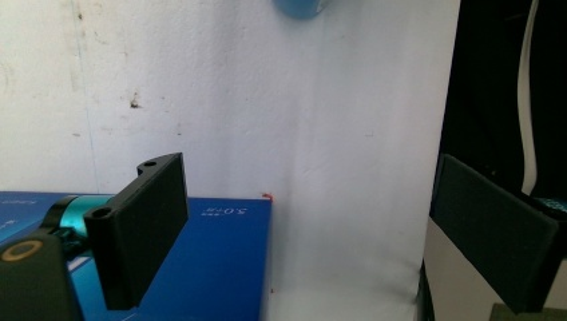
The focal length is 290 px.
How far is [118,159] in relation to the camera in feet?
0.806

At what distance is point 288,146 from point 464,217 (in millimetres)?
168

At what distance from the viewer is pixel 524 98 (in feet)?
1.028

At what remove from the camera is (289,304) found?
0.276m

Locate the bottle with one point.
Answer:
(298, 7)

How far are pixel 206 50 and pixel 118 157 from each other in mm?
117

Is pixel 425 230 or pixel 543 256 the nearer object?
pixel 543 256

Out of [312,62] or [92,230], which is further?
[312,62]

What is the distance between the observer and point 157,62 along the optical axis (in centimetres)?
22.8

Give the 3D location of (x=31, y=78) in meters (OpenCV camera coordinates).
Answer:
(-0.202, -0.066, 0.231)

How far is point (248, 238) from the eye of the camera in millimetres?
188

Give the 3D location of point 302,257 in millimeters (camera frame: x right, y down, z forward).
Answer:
(18, 89, 266)

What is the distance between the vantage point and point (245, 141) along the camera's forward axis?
9.53 inches

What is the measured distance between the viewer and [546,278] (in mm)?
62

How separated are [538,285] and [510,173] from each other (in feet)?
1.136

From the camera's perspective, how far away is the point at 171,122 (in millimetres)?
239

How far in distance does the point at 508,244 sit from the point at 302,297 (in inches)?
9.29

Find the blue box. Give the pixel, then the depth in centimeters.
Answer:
[221,266], 15.9 centimeters

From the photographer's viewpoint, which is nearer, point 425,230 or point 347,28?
point 347,28
